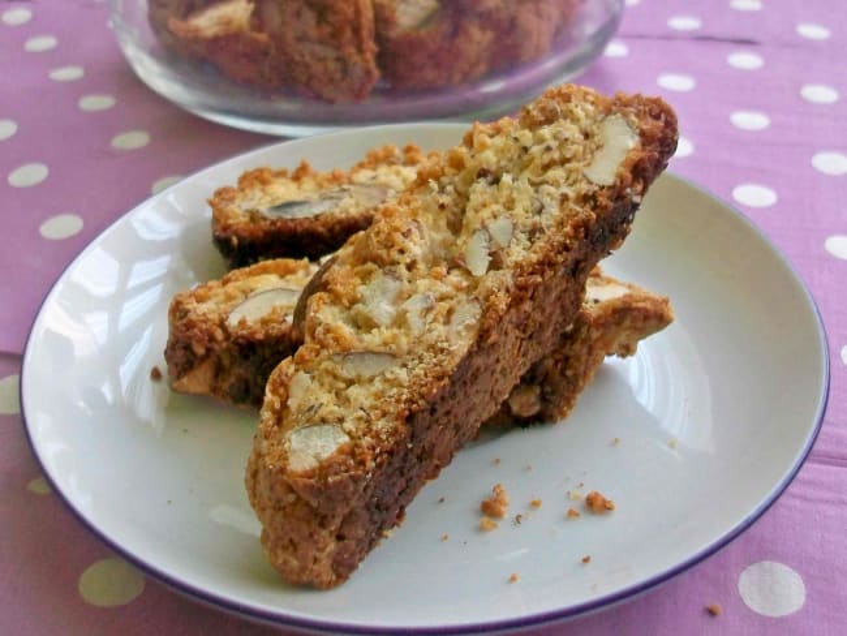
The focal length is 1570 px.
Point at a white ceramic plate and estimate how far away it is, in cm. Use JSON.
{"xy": [438, 562], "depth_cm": 31.7}
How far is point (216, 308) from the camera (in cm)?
36.1
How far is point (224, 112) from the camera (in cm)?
46.6
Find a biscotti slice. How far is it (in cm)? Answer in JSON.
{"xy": [442, 317], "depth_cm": 32.0}
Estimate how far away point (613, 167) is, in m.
0.34
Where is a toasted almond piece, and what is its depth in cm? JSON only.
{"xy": [262, 304], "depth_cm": 36.1}
